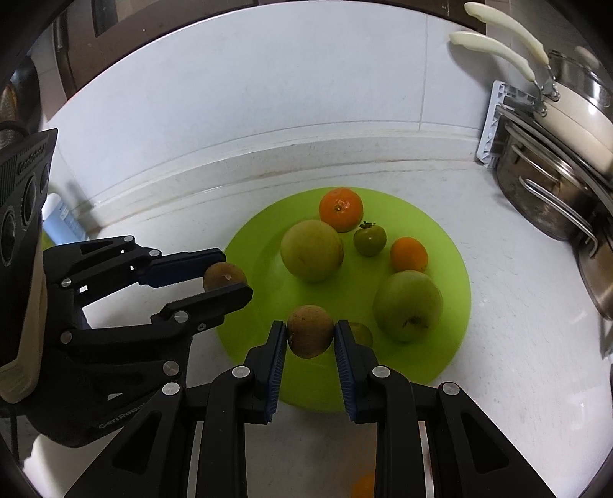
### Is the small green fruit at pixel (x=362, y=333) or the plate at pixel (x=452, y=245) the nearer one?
the small green fruit

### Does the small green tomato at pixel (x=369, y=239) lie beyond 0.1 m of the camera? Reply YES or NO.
YES

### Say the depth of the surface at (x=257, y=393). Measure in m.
0.072 m

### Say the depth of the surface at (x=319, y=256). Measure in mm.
174 mm

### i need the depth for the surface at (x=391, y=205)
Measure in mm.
236 mm

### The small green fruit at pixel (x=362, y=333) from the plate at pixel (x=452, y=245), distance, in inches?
5.0 in

